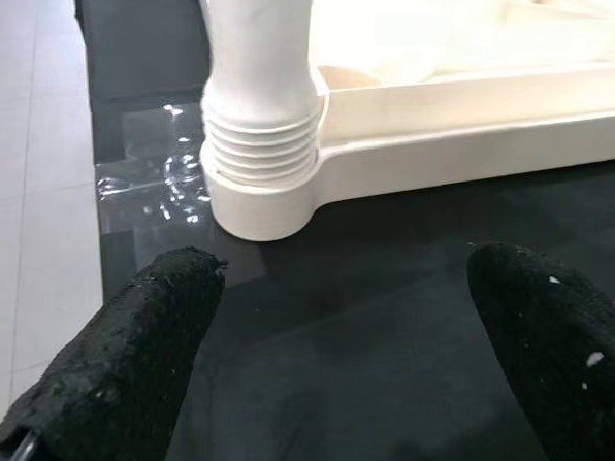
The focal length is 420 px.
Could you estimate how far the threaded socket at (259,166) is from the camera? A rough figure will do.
The threaded socket at (259,166) sits about 7in away.

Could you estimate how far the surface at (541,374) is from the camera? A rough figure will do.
The surface at (541,374) sits about 3in away.

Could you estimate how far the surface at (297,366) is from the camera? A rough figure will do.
The surface at (297,366) sits about 7in away.

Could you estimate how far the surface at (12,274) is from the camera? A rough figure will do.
The surface at (12,274) sits about 41in away.

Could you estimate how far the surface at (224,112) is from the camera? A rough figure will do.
The surface at (224,112) sits about 6in away.

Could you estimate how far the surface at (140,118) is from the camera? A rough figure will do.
The surface at (140,118) sits about 10in away.

